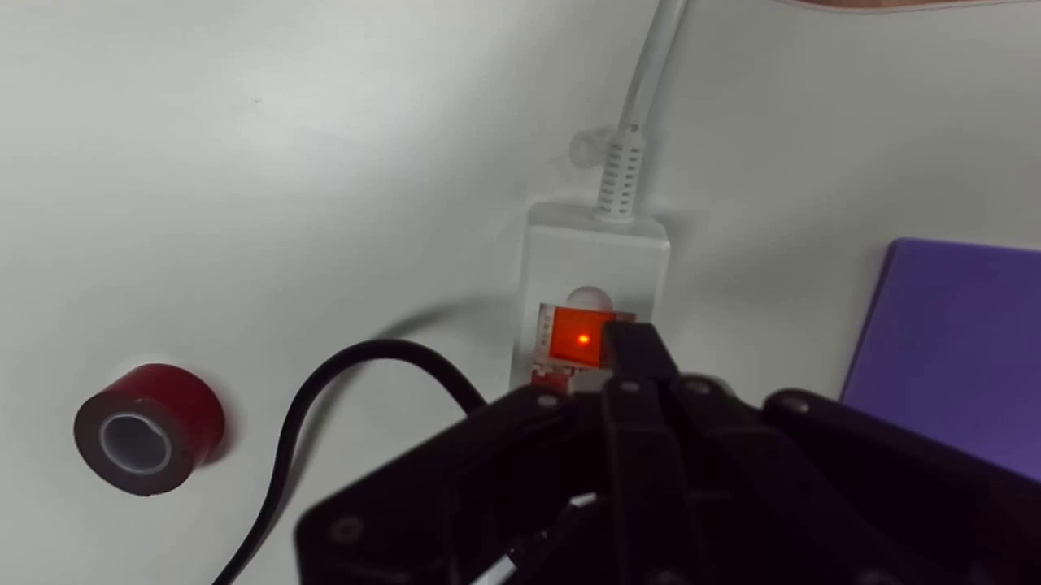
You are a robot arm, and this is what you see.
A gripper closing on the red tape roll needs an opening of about 0.057 m.
